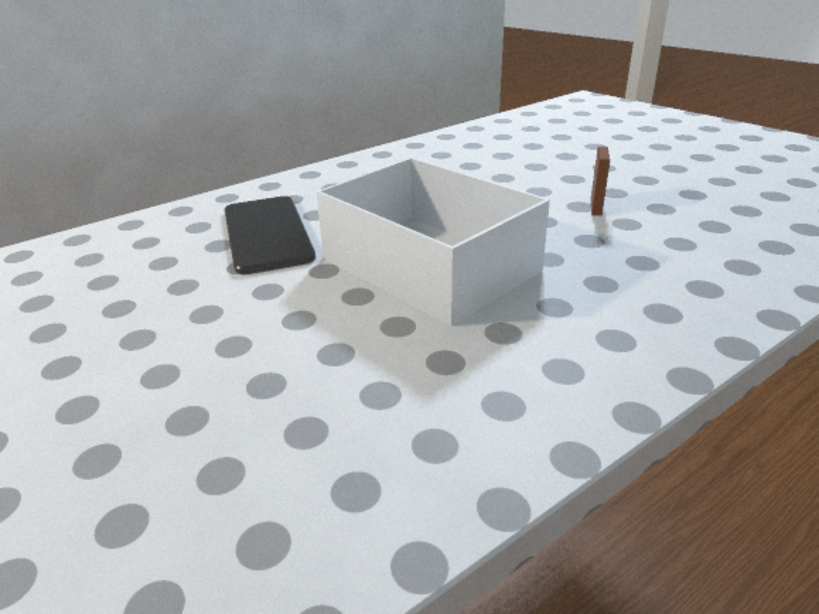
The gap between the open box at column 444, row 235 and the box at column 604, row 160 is 0.13 metres.
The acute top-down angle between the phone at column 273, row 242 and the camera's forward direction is 18°.
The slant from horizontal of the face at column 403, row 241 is 90°.
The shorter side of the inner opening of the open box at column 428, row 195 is 0.11 metres.
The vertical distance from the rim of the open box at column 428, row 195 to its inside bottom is 0.06 metres.
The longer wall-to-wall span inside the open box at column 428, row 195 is 0.15 metres.
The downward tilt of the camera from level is 33°.
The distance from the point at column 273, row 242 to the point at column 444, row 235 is 0.16 metres.
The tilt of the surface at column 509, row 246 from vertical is 0°.
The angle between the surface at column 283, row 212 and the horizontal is 0°.
